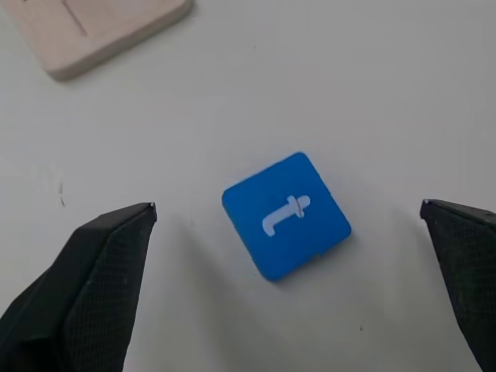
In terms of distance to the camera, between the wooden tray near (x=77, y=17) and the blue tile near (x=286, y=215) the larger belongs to the wooden tray.
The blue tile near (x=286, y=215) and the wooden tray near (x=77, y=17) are 10.3 centimeters apart.
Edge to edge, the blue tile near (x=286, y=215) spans 2.8 centimeters.
